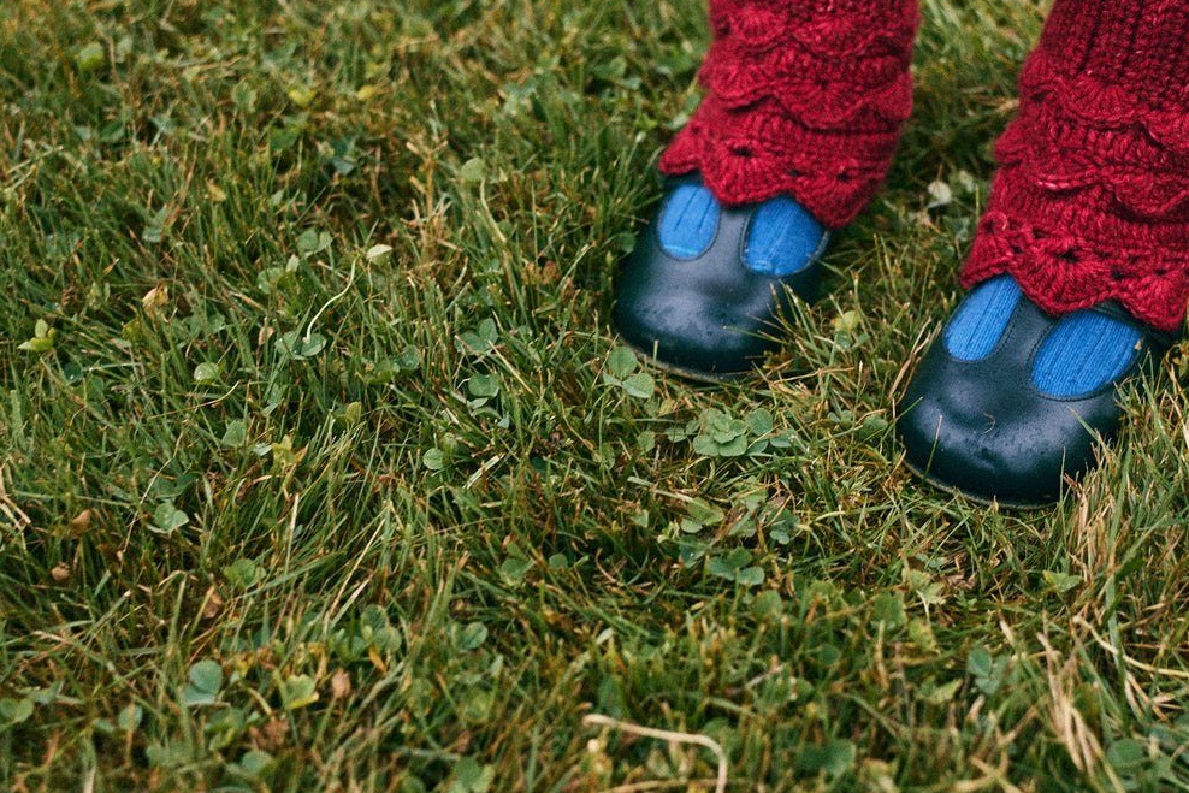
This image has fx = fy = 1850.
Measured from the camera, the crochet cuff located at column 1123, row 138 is 53.1 centimeters away.
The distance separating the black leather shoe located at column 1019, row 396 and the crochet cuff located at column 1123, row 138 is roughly 8.0 centimeters.
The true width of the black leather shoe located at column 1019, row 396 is 6.0 centimeters.
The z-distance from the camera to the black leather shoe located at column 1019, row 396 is 52.2 centimeters.
